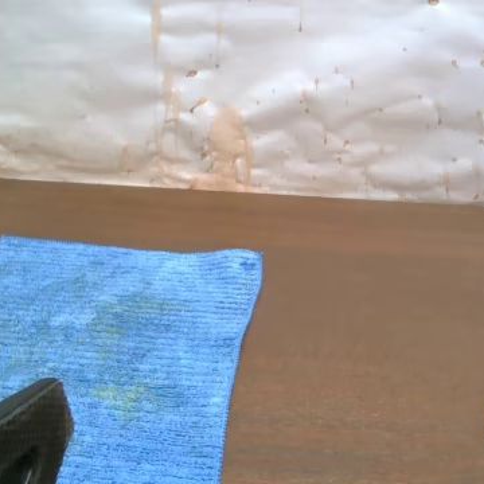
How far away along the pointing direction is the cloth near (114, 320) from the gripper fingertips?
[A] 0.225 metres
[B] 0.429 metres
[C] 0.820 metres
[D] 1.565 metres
[A]
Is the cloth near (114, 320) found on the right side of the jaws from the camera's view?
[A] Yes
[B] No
[B]
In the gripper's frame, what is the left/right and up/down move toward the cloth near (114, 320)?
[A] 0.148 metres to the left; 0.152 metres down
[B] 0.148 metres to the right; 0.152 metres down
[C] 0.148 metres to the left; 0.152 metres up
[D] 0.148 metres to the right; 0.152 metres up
[A]
